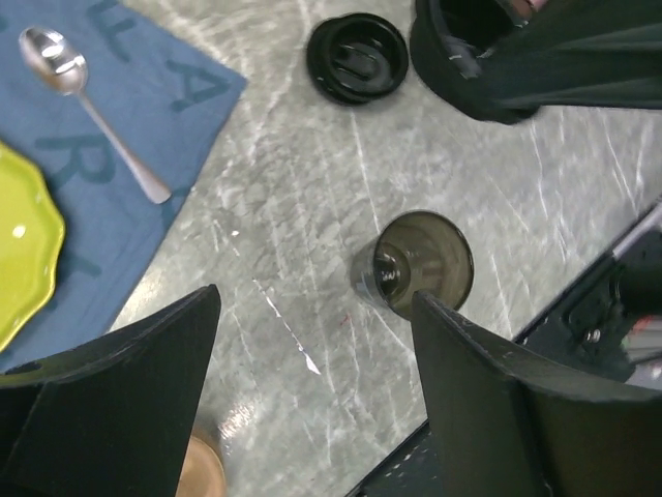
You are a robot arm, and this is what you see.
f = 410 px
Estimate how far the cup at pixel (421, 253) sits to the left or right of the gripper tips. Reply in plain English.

Compared with the fingertips, the cup at pixel (421, 253) sits off to the side by 88 mm right.

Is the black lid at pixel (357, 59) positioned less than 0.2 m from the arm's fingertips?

Nope

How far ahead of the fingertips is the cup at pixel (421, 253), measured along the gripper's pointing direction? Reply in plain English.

Along where the gripper points, the separation between its tips and the cup at pixel (421, 253) is 155 mm.

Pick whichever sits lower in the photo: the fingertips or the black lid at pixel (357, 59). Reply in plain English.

In the photo, the fingertips appear lower than the black lid at pixel (357, 59).

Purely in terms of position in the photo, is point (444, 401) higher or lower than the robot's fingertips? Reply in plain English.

Point (444, 401) is lower in the photo.

